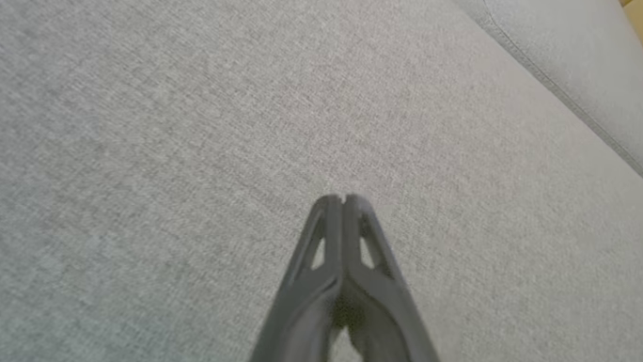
From the viewpoint of this photo, point <204, 343> is 13 centimetres away.
Point <337, 181> and point <235, 136> sit about 4 centimetres from each other.
In this image, the depth of point <271, 351> is roughly 7 centimetres.
The camera's distance to point <235, 136> comes out to 17 centimetres.
In camera coordinates, point <97, 86> has a depth of 15 centimetres.
Between point <45, 230> and point <224, 26>, the greater distance from the camera belongs to point <224, 26>.
The Euclidean distance from point <271, 351> to point <204, 343> measures 7 centimetres.
